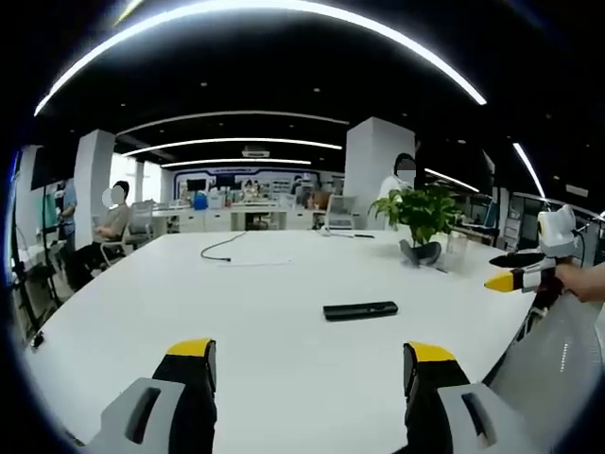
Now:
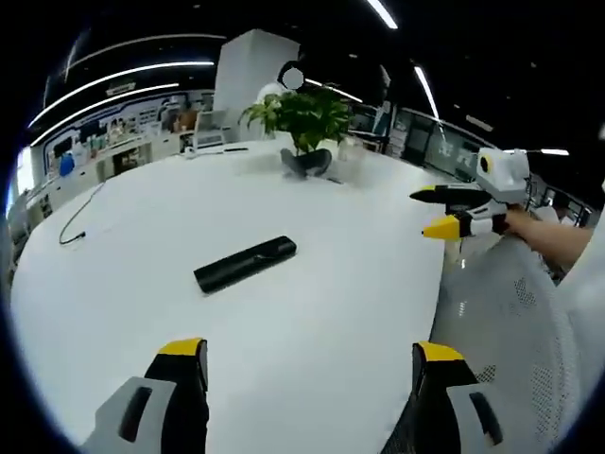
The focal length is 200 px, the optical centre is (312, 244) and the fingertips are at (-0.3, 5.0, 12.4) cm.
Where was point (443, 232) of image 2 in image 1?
[500, 284]
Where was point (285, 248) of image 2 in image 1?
[389, 308]
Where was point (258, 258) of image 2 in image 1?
[370, 310]
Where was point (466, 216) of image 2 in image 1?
[520, 271]
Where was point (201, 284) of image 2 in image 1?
[327, 314]
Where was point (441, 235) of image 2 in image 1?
[499, 287]
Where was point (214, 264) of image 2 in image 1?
[338, 306]
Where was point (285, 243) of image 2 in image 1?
[389, 306]
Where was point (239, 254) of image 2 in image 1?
[357, 305]
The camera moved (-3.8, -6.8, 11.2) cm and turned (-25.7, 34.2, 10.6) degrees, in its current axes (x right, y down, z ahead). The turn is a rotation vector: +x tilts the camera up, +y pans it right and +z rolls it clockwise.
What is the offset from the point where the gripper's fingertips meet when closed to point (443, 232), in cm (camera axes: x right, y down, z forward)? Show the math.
Match in image 1: (500, 284)
Lens distortion: too large to triangulate
Depth by eye ≈ 21.2 cm
Right of the camera ≈ 16.4 cm
Down from the camera ≈ -1.5 cm
From the fingertips = (right, down, depth) − fingertips = (16.4, -1.5, 21.2) − (-0.3, 5.0, 12.4) = (16.7, -6.5, 8.8) cm
Would closing now pinch that exact spot? no
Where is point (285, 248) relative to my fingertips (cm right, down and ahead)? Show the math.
Match in image 1: (389, 308)
Lens distortion: too large to triangulate
Depth by eye ≈ 29.3 cm
Right of the camera = (x − centre x) × depth / focal length = (285 − 312) × 29.3 / 200 = -4.0 cm
Down from the camera = (y − centre y) × depth / focal length = (248 − 244) × 29.3 / 200 = 0.6 cm
From the fingertips = (right, down, depth) − fingertips = (-4.0, 0.6, 29.3) − (-0.3, 5.0, 12.4) = (-3.7, -4.4, 16.9) cm
Would closing now pinch that exact spot? no
